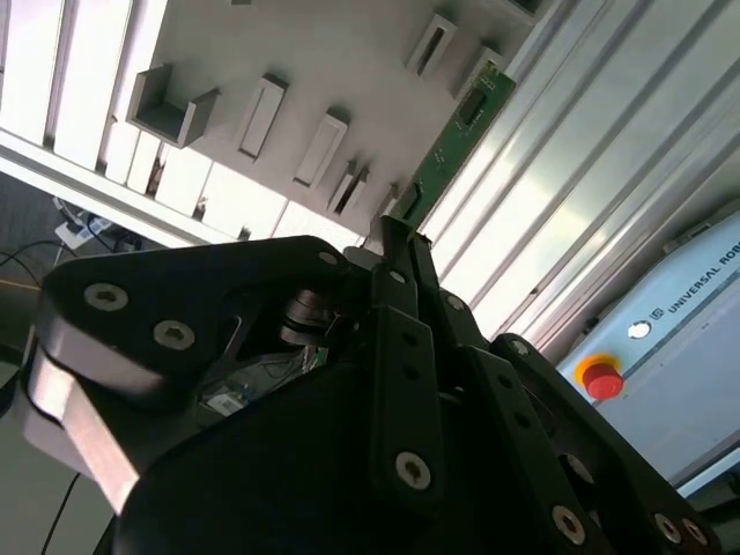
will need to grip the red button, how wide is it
about 1.1 in

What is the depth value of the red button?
about 14.3 in

